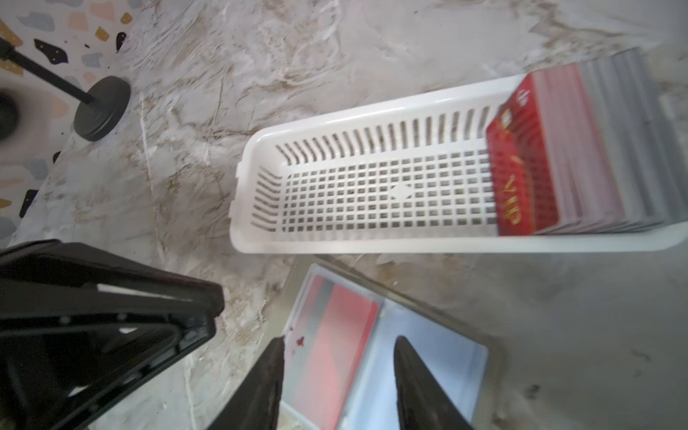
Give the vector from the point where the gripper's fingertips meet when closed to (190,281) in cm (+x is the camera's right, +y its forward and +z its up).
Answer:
(-7.6, 2.7, 1.9)

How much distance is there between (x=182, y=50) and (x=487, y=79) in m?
0.45

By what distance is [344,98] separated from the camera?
251 mm

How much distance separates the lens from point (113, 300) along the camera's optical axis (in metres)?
0.09

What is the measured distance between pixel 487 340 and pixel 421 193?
0.10 meters

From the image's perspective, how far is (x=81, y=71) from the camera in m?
0.48

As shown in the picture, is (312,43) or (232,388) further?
(312,43)

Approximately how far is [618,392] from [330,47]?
0.35 meters

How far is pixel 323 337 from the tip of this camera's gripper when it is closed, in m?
0.09

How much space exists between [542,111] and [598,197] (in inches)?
1.96

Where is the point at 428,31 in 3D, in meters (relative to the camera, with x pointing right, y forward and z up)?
(0.088, 0.239, 0.169)

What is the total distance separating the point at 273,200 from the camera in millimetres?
242

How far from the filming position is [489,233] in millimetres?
172

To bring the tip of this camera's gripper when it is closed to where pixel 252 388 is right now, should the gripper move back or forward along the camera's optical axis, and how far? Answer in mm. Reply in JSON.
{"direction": "back", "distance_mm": 27}

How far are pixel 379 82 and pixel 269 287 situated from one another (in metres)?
0.21

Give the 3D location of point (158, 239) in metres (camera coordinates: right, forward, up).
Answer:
(-0.215, 0.287, -0.029)

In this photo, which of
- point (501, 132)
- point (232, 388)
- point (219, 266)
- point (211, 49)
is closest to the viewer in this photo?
point (501, 132)

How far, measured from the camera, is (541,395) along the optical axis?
141mm

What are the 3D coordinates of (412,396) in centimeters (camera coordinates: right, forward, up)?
(2.2, 7.3, -5.1)

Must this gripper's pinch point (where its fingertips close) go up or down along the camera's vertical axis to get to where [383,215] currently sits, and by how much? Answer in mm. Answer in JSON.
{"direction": "up", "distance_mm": 49}

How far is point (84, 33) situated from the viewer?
0.47 meters

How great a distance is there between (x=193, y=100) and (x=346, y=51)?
0.23 metres

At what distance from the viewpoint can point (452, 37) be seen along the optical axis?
22.8cm

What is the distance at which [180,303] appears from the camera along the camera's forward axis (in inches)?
4.06

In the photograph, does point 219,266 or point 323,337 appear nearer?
point 323,337

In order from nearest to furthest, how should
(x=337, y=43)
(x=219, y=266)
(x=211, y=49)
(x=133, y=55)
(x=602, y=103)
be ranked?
(x=602, y=103) → (x=219, y=266) → (x=337, y=43) → (x=211, y=49) → (x=133, y=55)

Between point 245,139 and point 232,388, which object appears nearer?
point 232,388
